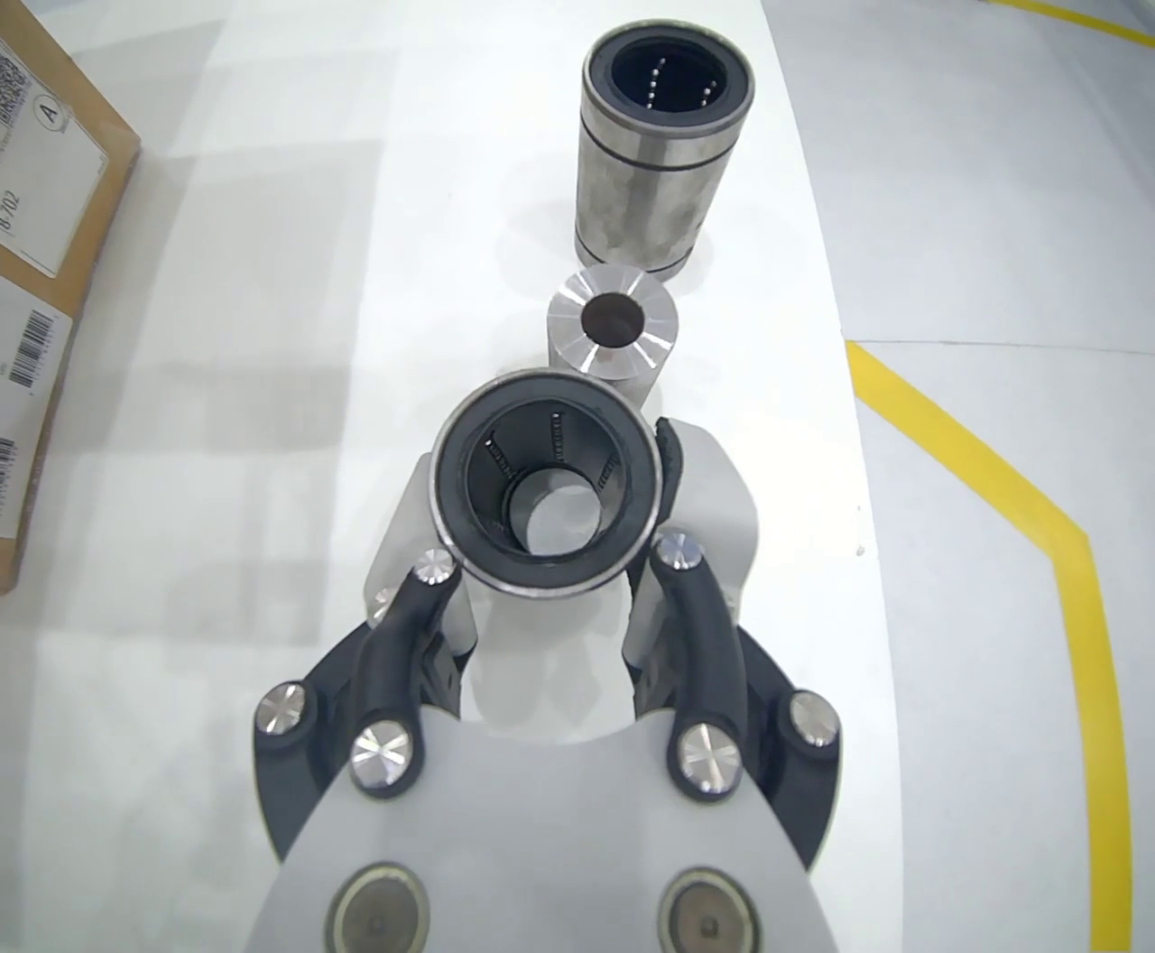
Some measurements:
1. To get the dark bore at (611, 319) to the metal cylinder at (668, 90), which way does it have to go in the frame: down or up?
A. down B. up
B
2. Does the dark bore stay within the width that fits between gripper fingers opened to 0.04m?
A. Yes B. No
A
